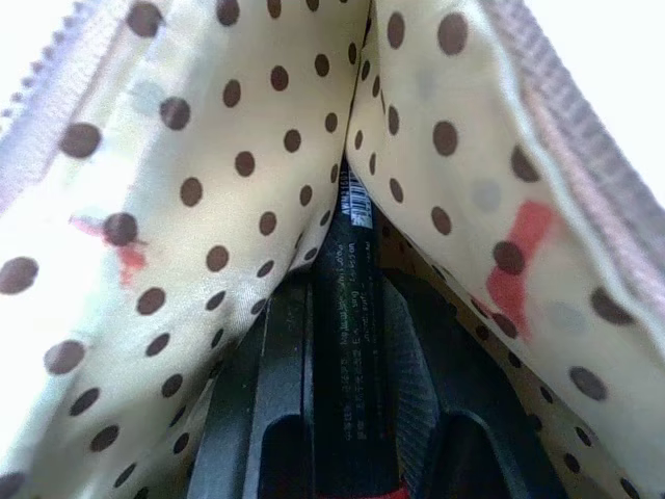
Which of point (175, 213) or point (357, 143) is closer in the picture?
point (175, 213)

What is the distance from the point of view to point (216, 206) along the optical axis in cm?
6.4

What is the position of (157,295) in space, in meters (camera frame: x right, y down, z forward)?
(-0.025, 0.007, 0.061)

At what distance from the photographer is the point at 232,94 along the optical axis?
60mm

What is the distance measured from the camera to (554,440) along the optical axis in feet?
0.249

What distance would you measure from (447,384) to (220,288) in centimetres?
4.0

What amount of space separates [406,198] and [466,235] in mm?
15

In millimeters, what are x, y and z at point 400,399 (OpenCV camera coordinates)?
(13, 27, 74)

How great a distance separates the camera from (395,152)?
2.75 inches

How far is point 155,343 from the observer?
0.063 m

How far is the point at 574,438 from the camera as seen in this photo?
72mm

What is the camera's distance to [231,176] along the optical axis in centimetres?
6.5

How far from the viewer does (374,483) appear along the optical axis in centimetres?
7.7

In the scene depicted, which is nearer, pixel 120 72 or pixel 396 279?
pixel 120 72

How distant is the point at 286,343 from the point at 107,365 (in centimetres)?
2.6

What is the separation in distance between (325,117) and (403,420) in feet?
0.192

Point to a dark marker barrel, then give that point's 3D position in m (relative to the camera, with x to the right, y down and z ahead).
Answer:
[350, 312], at (0.005, 0.013, 0.084)
